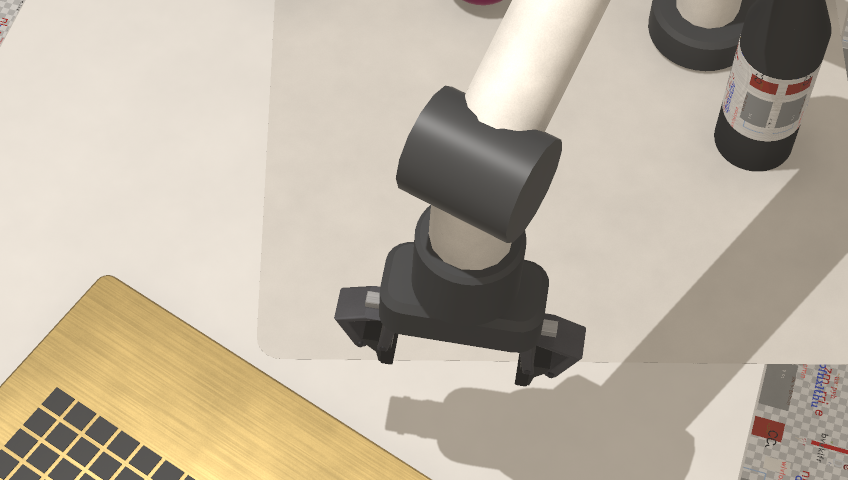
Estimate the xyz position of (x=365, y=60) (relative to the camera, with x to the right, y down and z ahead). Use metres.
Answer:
(-0.045, -0.139, 1.420)

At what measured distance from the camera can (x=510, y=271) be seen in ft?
3.47

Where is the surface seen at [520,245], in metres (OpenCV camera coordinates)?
(0.056, 0.003, 1.066)

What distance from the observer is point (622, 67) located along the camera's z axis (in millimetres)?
1423

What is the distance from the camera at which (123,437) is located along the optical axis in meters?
1.23

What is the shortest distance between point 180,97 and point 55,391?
0.876 ft

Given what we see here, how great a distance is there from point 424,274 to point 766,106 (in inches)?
14.13

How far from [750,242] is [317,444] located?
1.168 feet

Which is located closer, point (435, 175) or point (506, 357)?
point (435, 175)

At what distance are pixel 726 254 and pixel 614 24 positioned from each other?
0.731 feet

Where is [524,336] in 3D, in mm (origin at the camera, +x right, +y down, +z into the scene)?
(61, 58, 1103)

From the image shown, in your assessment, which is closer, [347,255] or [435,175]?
[435,175]

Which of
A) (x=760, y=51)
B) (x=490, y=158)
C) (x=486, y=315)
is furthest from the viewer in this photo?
(x=760, y=51)

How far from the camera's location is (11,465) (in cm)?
122.1

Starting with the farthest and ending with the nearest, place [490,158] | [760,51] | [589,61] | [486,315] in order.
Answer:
[589,61], [760,51], [486,315], [490,158]

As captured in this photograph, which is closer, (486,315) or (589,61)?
(486,315)

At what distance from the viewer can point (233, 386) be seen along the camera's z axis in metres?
1.26

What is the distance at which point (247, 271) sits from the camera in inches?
51.92

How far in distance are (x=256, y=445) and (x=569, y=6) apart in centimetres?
41.1

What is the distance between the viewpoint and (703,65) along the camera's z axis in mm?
1412

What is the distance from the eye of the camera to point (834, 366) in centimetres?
207.3

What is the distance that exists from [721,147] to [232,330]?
0.39 m

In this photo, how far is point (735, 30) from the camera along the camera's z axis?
140.0 centimetres
